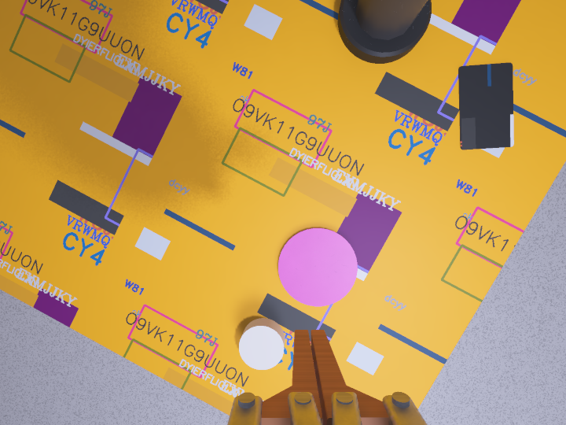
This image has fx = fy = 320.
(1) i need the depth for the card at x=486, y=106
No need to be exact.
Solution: 13 inches.
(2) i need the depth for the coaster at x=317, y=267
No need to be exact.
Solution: 14 inches.
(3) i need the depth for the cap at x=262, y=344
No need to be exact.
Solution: 13 inches.
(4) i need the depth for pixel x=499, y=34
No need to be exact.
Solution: 13 inches.
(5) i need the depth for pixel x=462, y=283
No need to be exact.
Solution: 14 inches.
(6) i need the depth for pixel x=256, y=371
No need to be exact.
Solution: 14 inches.
